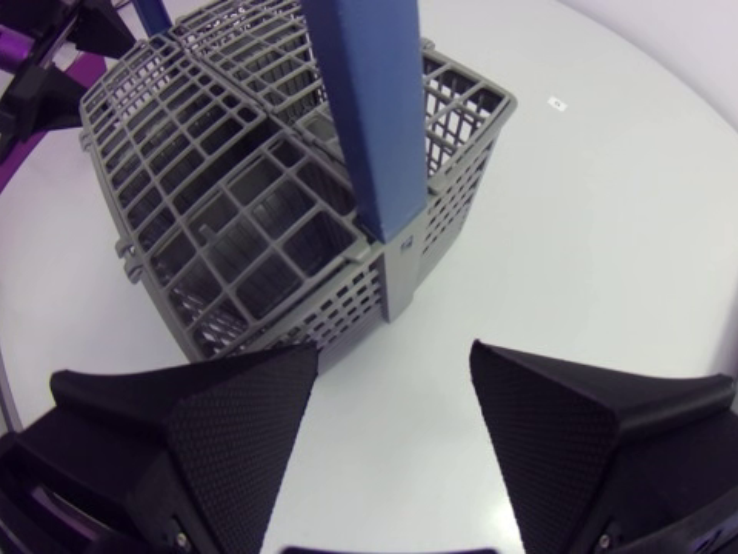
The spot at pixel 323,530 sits 0.17m from the camera.
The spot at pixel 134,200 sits 0.11m from the camera.
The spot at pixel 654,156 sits 0.24m from the camera.
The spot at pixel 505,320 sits 0.21m from the camera.
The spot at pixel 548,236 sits 0.22m from the camera.
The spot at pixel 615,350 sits 0.19m from the camera.
